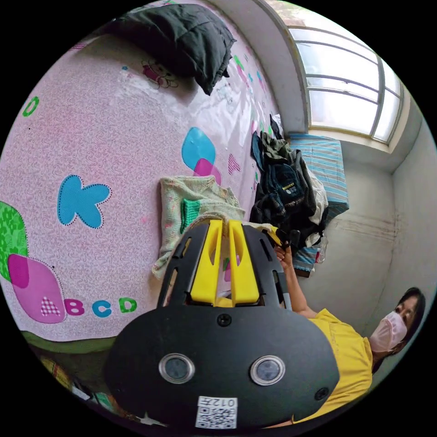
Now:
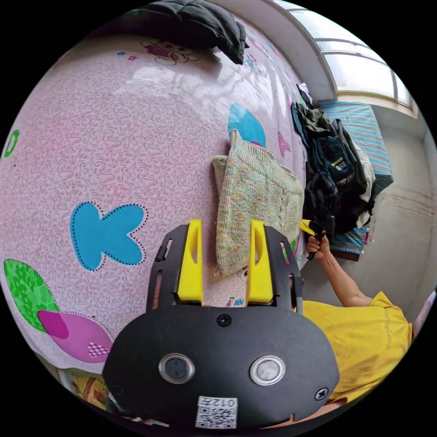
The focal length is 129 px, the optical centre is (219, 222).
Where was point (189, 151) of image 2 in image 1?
[148, 157]
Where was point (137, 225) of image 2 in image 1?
[103, 199]
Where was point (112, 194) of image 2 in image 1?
[92, 174]
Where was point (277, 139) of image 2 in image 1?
[227, 160]
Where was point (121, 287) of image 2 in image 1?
[80, 244]
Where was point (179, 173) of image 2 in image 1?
[138, 171]
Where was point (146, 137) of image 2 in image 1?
[122, 142]
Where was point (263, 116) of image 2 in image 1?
[218, 139]
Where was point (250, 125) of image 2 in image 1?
[203, 145]
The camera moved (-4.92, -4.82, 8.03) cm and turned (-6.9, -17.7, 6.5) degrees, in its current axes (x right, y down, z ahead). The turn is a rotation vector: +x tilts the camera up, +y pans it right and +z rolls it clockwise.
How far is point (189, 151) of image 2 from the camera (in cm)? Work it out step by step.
In image 1: (148, 157)
Lens distortion: too large to triangulate
Depth by eye ≈ 17.5 cm
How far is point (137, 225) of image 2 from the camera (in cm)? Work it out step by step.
In image 1: (103, 199)
Lens distortion: too large to triangulate
Depth by eye ≈ 14.4 cm
